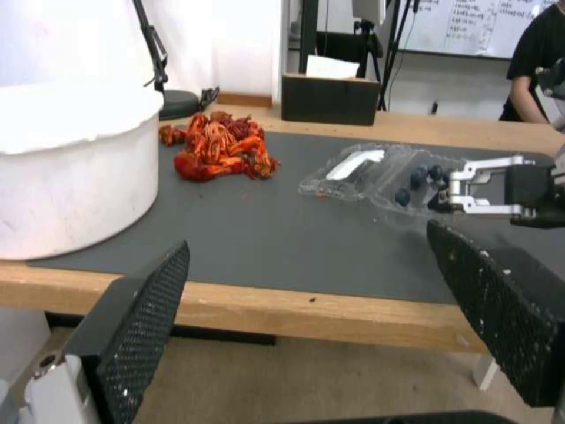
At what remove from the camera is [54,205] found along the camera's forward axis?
9.74 inches

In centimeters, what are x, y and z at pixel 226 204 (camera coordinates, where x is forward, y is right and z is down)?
(36.5, -6.9, -1.2)

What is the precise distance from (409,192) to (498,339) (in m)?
0.358

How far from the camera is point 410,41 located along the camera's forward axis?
240.5 cm

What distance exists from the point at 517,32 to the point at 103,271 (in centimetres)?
319.8

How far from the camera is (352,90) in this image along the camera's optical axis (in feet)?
2.156

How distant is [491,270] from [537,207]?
0.206 m

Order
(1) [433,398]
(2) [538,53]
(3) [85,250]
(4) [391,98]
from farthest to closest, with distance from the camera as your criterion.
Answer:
(4) [391,98]
(2) [538,53]
(1) [433,398]
(3) [85,250]

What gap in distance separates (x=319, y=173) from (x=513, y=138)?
1.820ft

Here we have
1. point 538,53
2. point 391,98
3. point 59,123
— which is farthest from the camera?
point 391,98

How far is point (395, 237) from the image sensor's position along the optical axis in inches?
12.94

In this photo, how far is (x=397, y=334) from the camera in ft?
0.782

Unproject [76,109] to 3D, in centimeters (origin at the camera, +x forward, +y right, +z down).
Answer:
(39.4, -28.4, -11.2)

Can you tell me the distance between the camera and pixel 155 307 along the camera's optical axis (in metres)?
0.091

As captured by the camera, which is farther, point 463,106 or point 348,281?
point 463,106

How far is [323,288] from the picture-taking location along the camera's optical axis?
0.259 meters

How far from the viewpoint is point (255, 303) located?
0.794ft

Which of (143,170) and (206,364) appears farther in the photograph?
(206,364)

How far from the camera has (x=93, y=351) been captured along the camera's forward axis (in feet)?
0.216

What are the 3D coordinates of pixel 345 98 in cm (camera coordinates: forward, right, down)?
(66.2, 14.8, -20.6)

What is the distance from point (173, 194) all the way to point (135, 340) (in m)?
0.318

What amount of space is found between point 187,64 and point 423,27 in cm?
228.9
